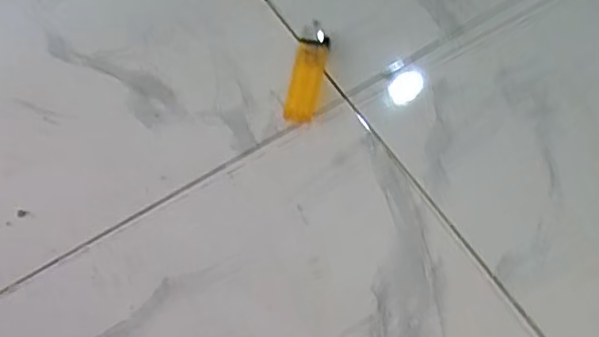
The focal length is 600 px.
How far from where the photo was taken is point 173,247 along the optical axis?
0.40 meters

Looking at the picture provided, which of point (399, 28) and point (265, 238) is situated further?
point (399, 28)

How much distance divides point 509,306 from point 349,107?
6.89 inches

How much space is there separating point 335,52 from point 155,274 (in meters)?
0.21

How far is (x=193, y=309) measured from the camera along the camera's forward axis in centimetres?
38.4

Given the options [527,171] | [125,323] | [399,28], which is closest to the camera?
[125,323]

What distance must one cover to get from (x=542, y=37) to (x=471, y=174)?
141mm

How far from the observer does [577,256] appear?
1.259ft

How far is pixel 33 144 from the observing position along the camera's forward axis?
43.7cm

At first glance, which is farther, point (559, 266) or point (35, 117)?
point (35, 117)

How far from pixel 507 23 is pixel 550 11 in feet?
0.12

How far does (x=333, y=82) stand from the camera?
44.7 centimetres

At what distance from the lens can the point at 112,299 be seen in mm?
386

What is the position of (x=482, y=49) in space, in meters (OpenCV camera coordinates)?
(0.142, -0.093, 0.467)

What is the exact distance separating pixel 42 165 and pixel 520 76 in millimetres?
360

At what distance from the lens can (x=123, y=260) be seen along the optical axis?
1.310ft

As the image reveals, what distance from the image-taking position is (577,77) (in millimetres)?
453

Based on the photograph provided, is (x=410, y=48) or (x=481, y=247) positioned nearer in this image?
(x=481, y=247)

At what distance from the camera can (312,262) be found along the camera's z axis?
389mm

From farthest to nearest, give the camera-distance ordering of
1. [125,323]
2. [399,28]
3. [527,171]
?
[399,28] > [527,171] > [125,323]

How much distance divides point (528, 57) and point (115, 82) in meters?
0.32

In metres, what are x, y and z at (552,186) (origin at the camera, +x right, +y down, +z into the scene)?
(0.174, 0.012, 0.411)

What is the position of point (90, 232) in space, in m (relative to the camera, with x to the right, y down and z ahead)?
(-0.141, 0.043, 0.404)
